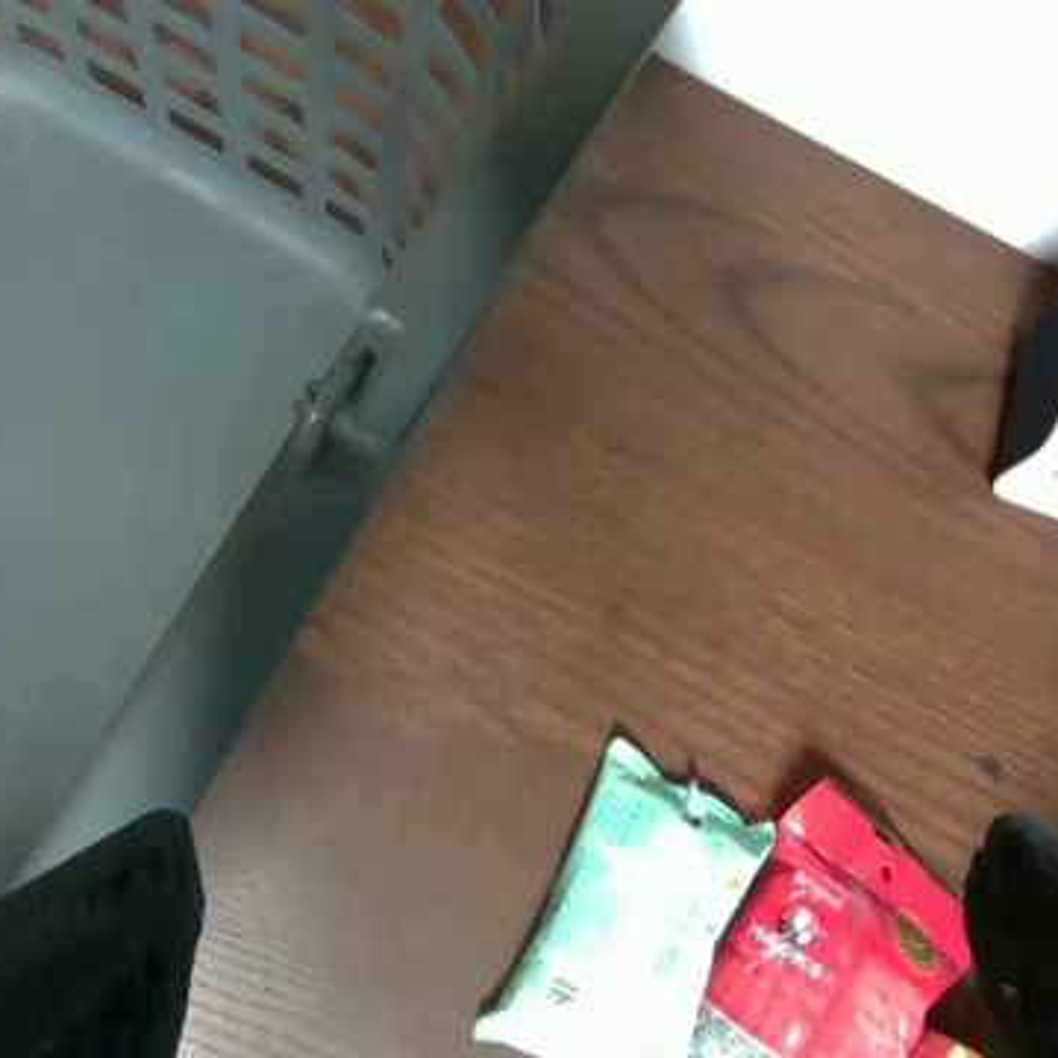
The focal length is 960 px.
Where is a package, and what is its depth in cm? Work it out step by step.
Location: (601, 1000)
Edges: (553, 891), (710, 965)
Apparent size = sqrt((710 - 553)^2 + (965 - 891)^2) = 174 px
True size ≈ 7.1 cm
Distance from the camera = focal length * true size / apparent size = 960 * 7.1 / 174 = 39.2 cm
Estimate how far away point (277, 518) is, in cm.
14.5
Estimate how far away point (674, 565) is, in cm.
45.0
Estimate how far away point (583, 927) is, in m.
0.388
